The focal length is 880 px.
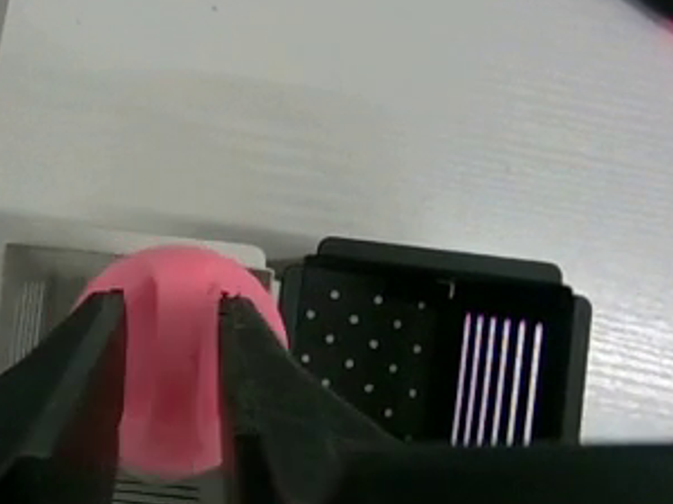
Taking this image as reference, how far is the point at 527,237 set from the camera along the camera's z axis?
14.41 inches

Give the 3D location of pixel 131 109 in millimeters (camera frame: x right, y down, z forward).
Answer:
(-81, -56, 340)

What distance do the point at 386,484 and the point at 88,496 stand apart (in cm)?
9.0

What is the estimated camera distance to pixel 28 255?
0.234 meters

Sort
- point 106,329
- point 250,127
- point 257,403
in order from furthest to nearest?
point 250,127
point 106,329
point 257,403

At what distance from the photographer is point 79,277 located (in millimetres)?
239

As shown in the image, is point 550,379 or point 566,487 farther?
point 550,379

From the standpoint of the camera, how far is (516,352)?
289 mm

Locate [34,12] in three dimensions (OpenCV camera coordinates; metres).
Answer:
(-0.120, -0.095, 0.334)

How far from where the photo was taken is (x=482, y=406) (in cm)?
31.2

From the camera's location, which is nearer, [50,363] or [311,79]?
[50,363]

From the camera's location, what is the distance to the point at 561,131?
1.212ft

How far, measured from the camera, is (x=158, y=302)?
15.0 cm

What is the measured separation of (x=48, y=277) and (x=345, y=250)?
0.083 metres

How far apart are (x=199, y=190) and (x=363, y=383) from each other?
0.325 ft

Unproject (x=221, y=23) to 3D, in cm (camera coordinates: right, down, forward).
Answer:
(-4.6, -9.1, 34.7)

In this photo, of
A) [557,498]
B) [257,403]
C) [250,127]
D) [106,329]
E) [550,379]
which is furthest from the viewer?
[250,127]

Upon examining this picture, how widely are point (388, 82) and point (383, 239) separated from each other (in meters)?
0.063

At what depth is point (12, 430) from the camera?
8.6cm

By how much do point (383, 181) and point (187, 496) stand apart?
0.156m

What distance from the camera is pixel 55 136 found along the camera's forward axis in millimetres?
335
